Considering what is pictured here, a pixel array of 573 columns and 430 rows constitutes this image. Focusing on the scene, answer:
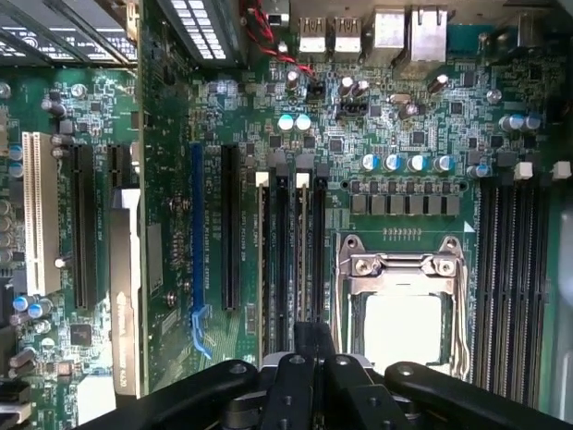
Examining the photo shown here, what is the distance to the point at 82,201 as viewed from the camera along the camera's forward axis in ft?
0.639

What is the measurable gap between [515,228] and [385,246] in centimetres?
7.4

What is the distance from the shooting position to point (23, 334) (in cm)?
20.3

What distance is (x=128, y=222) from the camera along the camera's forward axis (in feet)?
0.437

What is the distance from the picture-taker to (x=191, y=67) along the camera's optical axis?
191 millimetres

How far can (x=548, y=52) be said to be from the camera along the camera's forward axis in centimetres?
20.3

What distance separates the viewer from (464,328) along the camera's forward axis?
203mm

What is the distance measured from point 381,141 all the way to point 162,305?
140 mm

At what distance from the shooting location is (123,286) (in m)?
0.134

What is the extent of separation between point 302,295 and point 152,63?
134 mm

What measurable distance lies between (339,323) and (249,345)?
0.053 metres

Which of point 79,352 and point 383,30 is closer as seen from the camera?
point 383,30

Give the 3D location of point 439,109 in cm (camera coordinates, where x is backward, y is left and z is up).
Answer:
(-20.2, -8.5, 5.8)

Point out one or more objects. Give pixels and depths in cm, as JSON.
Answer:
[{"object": "silver CPU socket", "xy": [405, 314], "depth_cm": 20.0}]

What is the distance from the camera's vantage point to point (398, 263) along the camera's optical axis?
7.93 inches

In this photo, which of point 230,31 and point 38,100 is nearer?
point 230,31

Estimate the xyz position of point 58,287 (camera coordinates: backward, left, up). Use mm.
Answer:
(-198, 126, -40)
